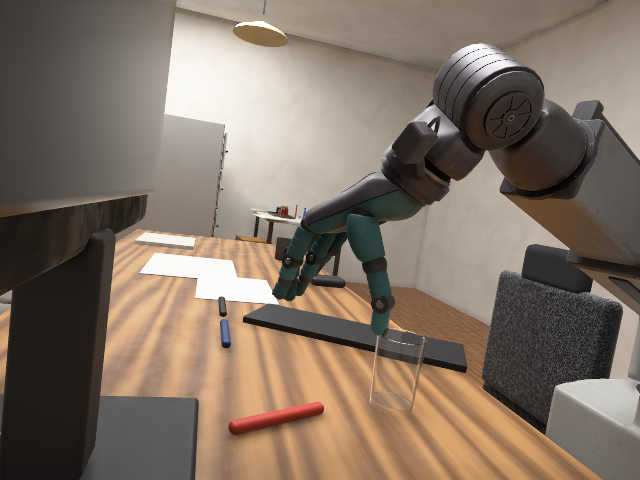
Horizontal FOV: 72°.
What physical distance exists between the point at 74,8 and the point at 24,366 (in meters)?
0.26

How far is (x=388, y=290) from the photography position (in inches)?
15.16

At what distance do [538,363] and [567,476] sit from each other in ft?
2.72

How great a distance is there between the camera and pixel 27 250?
0.705ft

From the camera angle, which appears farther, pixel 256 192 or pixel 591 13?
pixel 256 192

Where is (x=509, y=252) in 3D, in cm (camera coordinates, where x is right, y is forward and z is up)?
(184.5, 426.1, -12.2)

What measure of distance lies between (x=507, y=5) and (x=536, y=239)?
205.7cm

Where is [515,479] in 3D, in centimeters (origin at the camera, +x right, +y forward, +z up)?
(21.2, 47.5, -26.0)

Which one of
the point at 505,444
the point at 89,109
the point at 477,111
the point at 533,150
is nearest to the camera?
the point at 89,109

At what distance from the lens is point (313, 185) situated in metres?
5.49

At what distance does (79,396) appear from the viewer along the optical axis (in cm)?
34.0

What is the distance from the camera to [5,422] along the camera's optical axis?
1.080 feet

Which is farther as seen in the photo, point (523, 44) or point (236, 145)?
point (236, 145)

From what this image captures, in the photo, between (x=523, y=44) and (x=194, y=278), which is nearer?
(x=194, y=278)

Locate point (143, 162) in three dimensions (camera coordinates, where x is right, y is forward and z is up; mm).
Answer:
(-179, 445, 79)

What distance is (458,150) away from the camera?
34.2 centimetres

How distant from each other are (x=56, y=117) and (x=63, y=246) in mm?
108

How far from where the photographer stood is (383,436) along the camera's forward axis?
0.53 m

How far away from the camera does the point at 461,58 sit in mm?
346

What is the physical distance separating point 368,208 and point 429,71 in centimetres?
588.2

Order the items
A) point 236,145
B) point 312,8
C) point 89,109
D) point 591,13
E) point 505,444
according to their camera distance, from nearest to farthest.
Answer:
point 89,109 → point 505,444 → point 591,13 → point 312,8 → point 236,145

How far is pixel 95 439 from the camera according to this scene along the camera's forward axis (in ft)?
1.29

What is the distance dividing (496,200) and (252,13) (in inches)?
129.44
